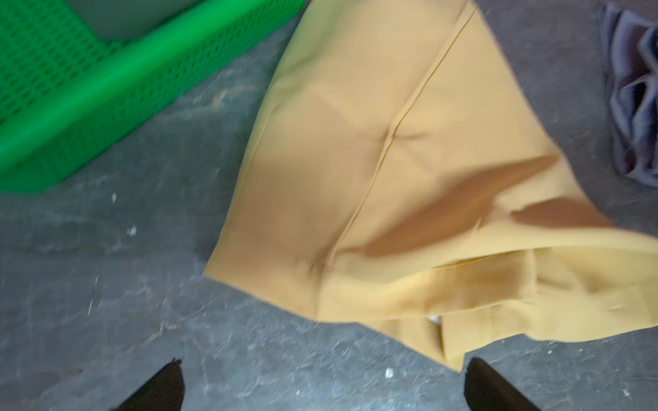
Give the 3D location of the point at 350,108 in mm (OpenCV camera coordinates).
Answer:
(18, -80, 257)

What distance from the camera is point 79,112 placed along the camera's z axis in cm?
14.2

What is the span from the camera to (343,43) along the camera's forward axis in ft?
0.852

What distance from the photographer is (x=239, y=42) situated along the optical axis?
24.9cm

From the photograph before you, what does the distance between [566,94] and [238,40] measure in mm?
396

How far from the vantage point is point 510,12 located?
0.379 meters

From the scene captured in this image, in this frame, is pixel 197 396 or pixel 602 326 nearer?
pixel 197 396

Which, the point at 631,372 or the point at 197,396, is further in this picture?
the point at 631,372

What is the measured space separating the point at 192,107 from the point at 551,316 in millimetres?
338

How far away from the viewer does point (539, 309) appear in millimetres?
224

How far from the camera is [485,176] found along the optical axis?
279 millimetres

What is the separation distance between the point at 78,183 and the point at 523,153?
41.1 centimetres

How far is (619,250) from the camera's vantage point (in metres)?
0.221

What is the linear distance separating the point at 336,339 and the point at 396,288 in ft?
0.214

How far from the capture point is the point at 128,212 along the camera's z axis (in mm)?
224

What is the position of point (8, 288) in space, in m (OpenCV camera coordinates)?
(-0.224, 0.054, 0.195)

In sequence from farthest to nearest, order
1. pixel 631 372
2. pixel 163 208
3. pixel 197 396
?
pixel 631 372 → pixel 163 208 → pixel 197 396

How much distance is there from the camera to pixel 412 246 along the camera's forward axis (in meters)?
0.212

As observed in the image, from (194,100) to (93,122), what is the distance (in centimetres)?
9.2

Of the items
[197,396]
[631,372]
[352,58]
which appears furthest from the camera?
[631,372]

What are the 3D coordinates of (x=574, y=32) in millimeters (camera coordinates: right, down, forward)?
(332, -220, 398)

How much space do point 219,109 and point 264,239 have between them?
0.417 feet

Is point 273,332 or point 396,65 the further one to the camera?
point 396,65
